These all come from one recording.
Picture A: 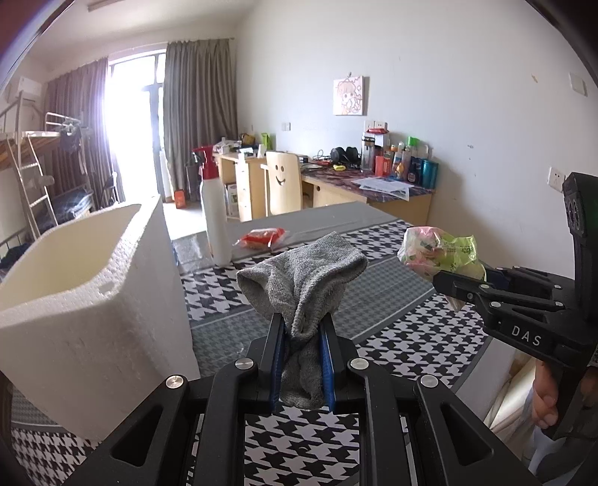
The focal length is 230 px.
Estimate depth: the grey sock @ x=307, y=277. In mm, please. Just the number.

118

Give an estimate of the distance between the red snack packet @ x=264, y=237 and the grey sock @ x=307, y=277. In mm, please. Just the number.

317

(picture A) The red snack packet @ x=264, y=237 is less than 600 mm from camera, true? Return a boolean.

True

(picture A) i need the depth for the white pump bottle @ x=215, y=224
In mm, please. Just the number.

337

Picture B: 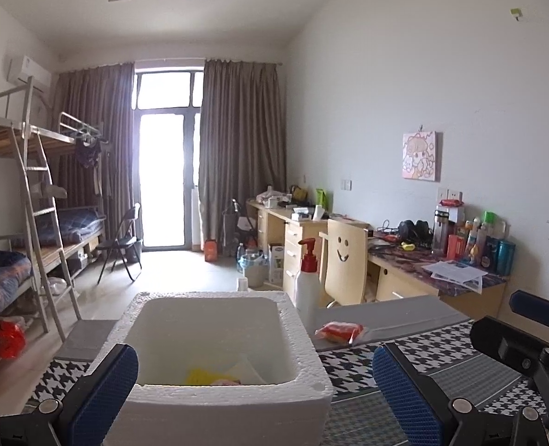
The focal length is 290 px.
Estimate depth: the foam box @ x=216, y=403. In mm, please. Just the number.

140

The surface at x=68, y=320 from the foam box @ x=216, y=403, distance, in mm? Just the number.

2272

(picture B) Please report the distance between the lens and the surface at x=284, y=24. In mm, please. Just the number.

3055

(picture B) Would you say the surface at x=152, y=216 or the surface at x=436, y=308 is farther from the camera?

surface at x=152, y=216

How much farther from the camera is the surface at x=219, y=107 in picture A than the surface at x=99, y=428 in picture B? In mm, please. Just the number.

2829

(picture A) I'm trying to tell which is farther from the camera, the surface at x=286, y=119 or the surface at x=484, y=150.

surface at x=286, y=119

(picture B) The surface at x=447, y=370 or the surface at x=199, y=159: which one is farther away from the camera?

surface at x=199, y=159

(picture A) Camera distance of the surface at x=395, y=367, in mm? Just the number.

216

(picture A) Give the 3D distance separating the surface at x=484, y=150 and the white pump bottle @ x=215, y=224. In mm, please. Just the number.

1166

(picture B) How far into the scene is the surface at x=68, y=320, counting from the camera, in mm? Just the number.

1678

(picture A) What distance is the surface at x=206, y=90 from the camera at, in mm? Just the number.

2622

